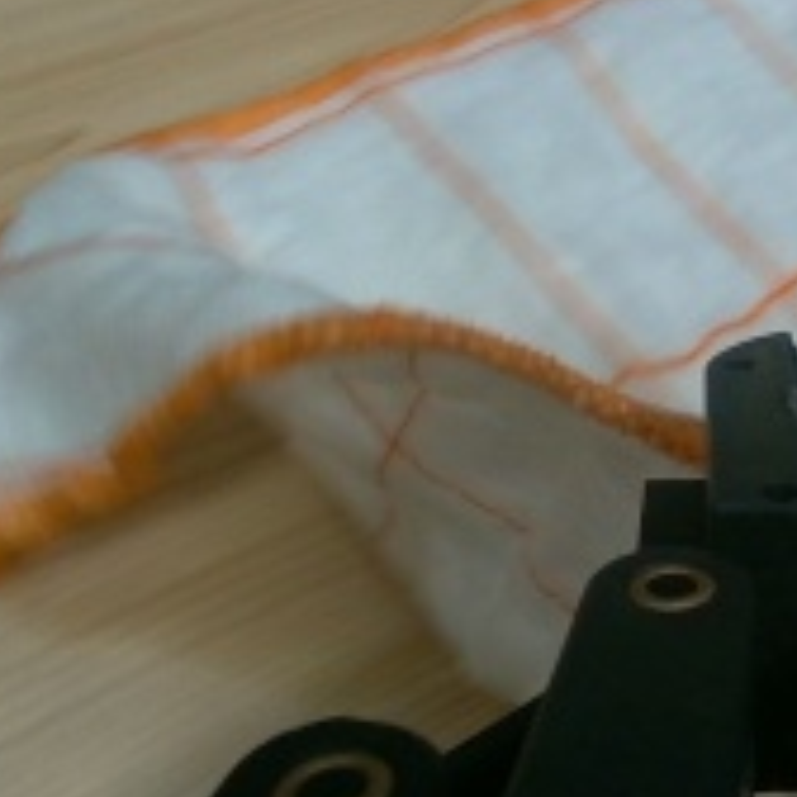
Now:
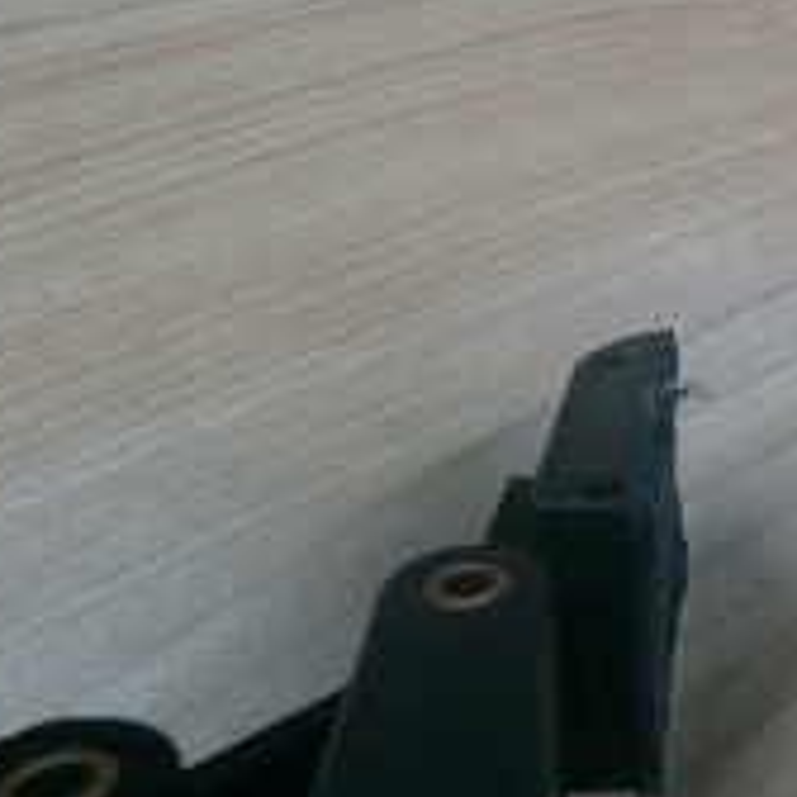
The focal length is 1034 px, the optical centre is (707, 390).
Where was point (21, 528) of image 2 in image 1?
out of view
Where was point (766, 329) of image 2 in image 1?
out of view
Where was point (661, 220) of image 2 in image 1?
hidden
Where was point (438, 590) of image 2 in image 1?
on the gripper
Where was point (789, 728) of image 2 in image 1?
out of view
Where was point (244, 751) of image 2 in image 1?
on the gripper
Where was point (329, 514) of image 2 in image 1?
out of view
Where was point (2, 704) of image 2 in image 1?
out of view
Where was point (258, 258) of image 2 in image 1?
out of view
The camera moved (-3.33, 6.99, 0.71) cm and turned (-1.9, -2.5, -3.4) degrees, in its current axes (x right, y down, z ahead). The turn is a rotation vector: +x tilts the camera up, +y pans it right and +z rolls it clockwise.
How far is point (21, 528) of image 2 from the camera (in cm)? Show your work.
Same point in image 1: out of view, so can't triangulate
Depth by eye: about 10.9 cm
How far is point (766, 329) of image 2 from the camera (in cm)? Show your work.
Same point in image 1: out of view, so can't triangulate
Depth by eye: about 14.0 cm
